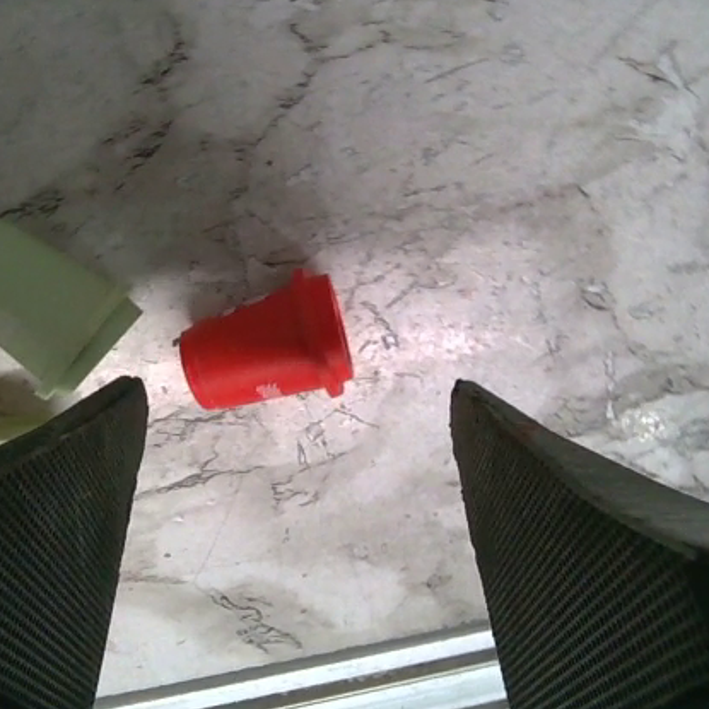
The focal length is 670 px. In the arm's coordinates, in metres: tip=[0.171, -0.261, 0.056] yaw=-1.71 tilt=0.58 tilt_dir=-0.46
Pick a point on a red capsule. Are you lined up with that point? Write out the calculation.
Red capsule: at (267, 344)
Spot straight below the gripper: (258, 346)
Error right in the image ≈ 0.002 m
Error up in the image ≈ 0.000 m
Image right, in the arm's axes = (cos(yaw), sin(yaw)) = (cos(-1.71), sin(-1.71)) = (-0.139, -0.990)
Image up, in the arm's axes = (-sin(yaw), cos(yaw)) = (0.990, -0.139)
Move = error right * image right + error up * image up = 0.002 * (-0.139, -0.990) + 0.000 * (0.990, -0.139) = (0.000, -0.002) m
Goal = tip + move = (0.171, -0.261) + (0.000, -0.002) = (0.171, -0.263) m
Length of the move = sqrt(0.000^2 + (-0.002)^2) = 0.002 m
Lined up (within 0.02 m)? 0.002 < 0.02, so yes
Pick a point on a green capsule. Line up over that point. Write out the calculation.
Green capsule: at (40, 304)
Spot straight below the gripper: (258, 346)
Error right in the image ≈ -0.053 m
Error up in the image ≈ 0.015 m
Image right, in the arm's axes = (cos(yaw), sin(yaw)) = (cos(-1.71), sin(-1.71)) = (-0.139, -0.990)
Image up, in the arm's axes = (-sin(yaw), cos(yaw)) = (0.990, -0.139)
Move = error right * image right + error up * image up = -0.053 * (-0.139, -0.990) + 0.015 * (0.990, -0.139) = (0.022, 0.050) m
Goal = tip + move = (0.171, -0.261) + (0.022, 0.050) = (0.193, -0.211) m
Length of the move = sqrt(0.022^2 + 0.050^2) = 0.055 m
Lined up already (within 0.02 m)? 0.055 >= 0.02, so no
